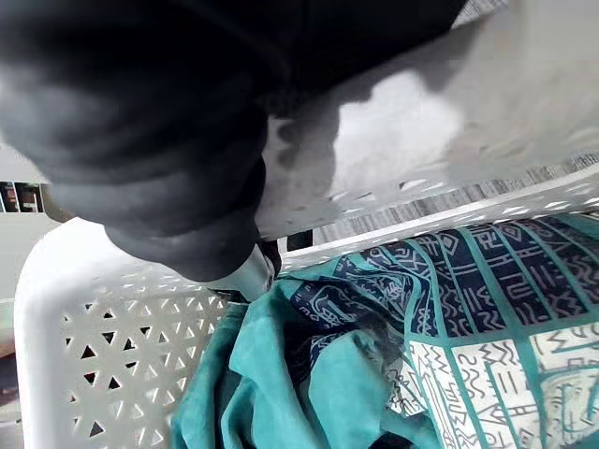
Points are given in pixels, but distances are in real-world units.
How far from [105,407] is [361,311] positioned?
5.70 inches

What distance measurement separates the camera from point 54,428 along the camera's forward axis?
0.399ft

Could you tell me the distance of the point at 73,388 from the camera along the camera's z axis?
12.8cm

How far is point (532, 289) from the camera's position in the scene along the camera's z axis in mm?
124

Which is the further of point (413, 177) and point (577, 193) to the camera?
point (577, 193)

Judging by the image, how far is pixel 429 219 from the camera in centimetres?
13.7

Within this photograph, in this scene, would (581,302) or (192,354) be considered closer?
(581,302)

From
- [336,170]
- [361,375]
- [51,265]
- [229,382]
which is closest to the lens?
[336,170]

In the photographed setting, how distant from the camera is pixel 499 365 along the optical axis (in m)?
0.119

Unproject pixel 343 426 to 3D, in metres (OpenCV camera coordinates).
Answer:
(0.025, 0.093, 0.139)

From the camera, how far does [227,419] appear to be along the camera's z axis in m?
0.157

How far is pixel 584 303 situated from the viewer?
0.115 m

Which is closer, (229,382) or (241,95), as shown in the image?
(241,95)

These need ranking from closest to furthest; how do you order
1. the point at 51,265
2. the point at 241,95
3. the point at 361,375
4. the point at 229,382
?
the point at 241,95 < the point at 51,265 < the point at 361,375 < the point at 229,382

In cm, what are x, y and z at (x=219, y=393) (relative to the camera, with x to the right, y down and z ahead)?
(-4.4, 9.3, 16.7)

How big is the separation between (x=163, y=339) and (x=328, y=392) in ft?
0.334

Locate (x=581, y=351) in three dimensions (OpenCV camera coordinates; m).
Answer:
(0.116, 0.046, 0.111)

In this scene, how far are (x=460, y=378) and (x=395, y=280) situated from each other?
2.14 inches

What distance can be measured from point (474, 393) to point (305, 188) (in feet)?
0.388

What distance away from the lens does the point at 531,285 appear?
0.125m

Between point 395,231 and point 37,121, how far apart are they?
142 millimetres

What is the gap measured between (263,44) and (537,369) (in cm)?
15.2

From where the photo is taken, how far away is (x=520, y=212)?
0.460 ft
